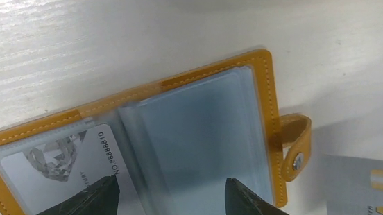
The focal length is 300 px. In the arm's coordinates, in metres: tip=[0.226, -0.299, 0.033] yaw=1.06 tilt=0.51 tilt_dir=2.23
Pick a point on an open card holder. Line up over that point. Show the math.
Open card holder: pixel (189, 139)
Spot straight below the gripper: (167, 170)
Error right in the image ≈ 0.012 m
Error up in the image ≈ 0.018 m
Image right, in the arm's axes = (cos(yaw), sin(yaw)) = (cos(1.06), sin(1.06)) = (0.489, 0.872)
Image up, in the arm's axes = (-sin(yaw), cos(yaw)) = (-0.872, 0.489)
Move = error right · image right + error up · image up = 0.012 · (0.489, 0.872) + 0.018 · (-0.872, 0.489) = (-0.010, 0.019) m
Target = tip + move = (0.226, -0.299) + (-0.010, 0.019) = (0.216, -0.280) m
Distance to move = √((-0.010)² + 0.019²) = 0.021 m
Already lined up (within 0.02 m)? 0.021 ≥ 0.02, so no
